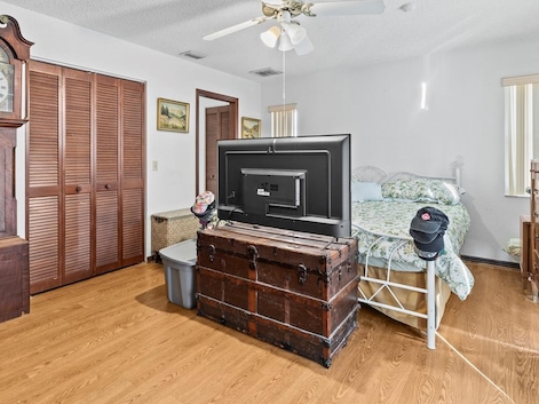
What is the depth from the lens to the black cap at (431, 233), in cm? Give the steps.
Edge pixels: (428, 206), (428, 260)
Actual size parallel to the image plane ≈ 31.7 cm
Size in the image = 260 − 206 = 54 px
Focal length ≈ 360 px
Distance = focal length × actual size ÷ size in the image = 360 × 31.7 ÷ 54 = 211.3 cm
